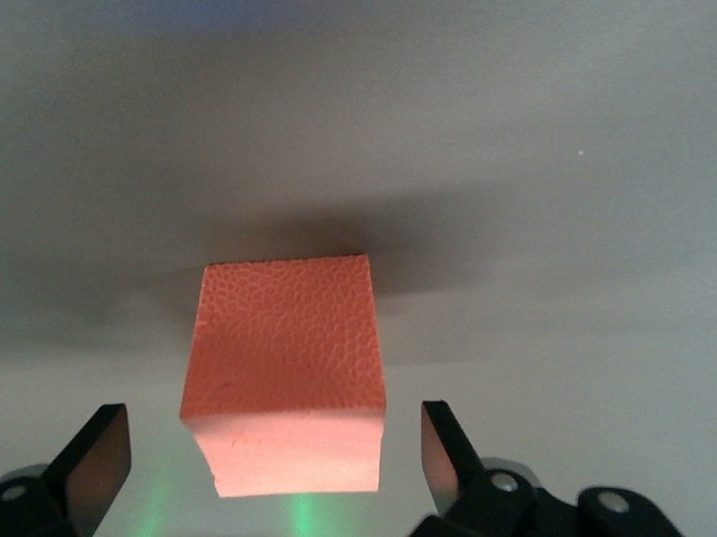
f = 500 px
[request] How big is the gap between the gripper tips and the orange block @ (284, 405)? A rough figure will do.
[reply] 2 cm
